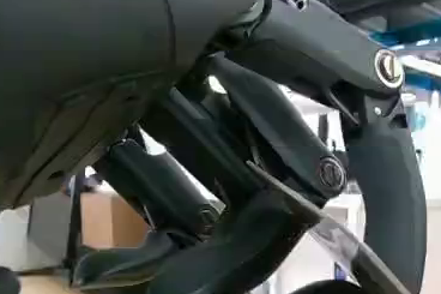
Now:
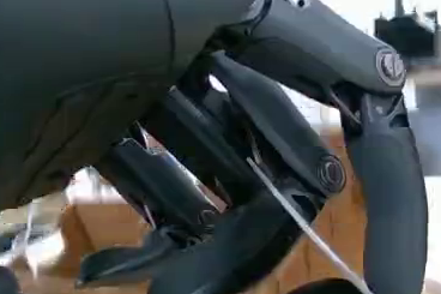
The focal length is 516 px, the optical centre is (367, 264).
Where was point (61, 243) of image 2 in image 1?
out of view
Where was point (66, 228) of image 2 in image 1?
out of view
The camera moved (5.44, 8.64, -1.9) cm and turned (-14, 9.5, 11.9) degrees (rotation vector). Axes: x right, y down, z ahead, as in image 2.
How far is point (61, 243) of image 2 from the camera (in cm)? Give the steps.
Same point in image 1: out of view, so can't triangulate
Depth by eye ≈ 34.8 cm
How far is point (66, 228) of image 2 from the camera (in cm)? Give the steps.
Same point in image 1: out of view, so can't triangulate
Depth by eye ≈ 34.7 cm
